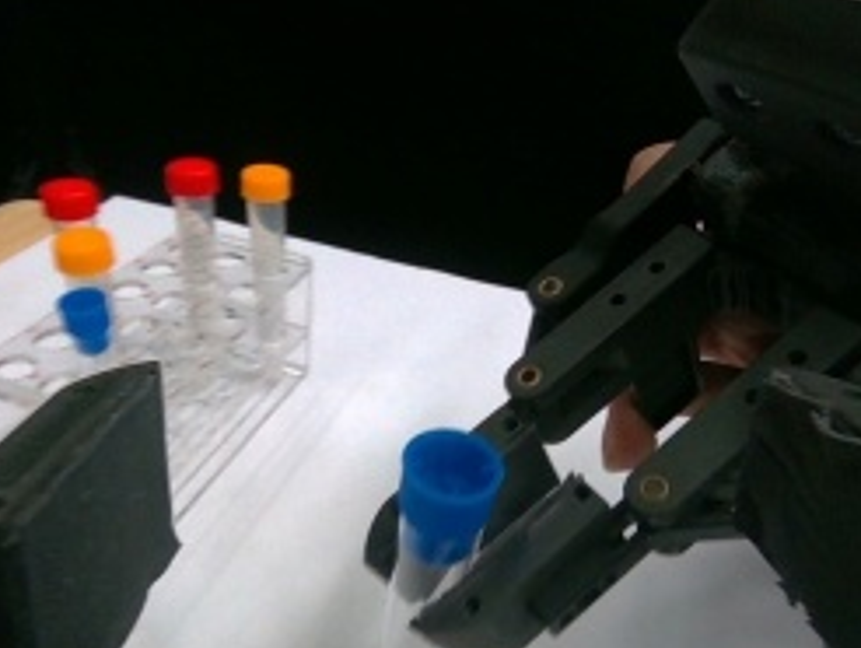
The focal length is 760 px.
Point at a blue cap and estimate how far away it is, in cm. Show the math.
Position in the image: (449, 488)
Edges: (422, 560), (465, 431)
Span in pixels = √((465 − 422)² + (560 − 431)²) = 136 px
Real span ≈ 2.4 cm
Depth = focal length × real span / span in pixels = 760 × 2.4 / 136 = 13.4 cm
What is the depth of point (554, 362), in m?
0.163
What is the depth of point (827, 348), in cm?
13.3
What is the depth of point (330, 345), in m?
0.454
